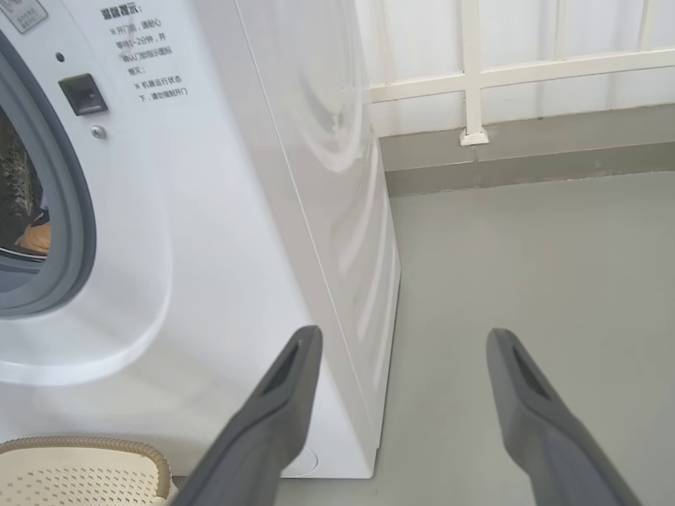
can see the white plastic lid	No
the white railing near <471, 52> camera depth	82 cm
